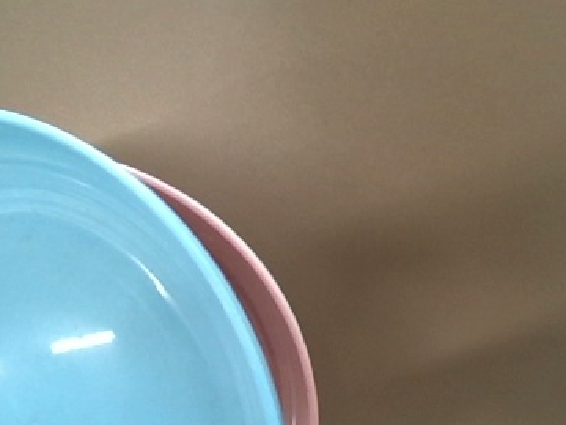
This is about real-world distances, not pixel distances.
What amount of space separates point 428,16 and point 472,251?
0.305ft

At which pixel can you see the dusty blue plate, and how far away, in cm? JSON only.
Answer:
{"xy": [29, 380], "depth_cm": 17.6}

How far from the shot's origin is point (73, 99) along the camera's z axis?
0.257 meters

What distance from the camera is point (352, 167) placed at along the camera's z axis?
245 mm

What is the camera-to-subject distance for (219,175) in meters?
0.251

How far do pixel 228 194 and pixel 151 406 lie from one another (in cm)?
10.5

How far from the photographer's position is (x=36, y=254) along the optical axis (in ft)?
0.557

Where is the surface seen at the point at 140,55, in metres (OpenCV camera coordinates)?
(-0.056, -0.062, 0.253)

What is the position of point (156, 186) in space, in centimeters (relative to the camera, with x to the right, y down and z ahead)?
(-4.8, -0.9, 23.7)

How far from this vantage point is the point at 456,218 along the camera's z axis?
240 millimetres

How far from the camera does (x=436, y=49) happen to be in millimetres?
238

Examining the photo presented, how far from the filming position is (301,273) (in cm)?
24.9

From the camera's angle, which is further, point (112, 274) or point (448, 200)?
point (448, 200)

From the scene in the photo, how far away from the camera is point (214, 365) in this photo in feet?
0.524

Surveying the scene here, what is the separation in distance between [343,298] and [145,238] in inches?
4.36

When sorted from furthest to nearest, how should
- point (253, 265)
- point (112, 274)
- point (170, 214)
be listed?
point (253, 265) → point (112, 274) → point (170, 214)

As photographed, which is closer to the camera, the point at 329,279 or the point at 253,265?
the point at 253,265

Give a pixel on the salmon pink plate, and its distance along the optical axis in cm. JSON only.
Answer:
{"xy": [271, 306], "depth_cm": 22.2}

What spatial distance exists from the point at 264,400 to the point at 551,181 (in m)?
0.152
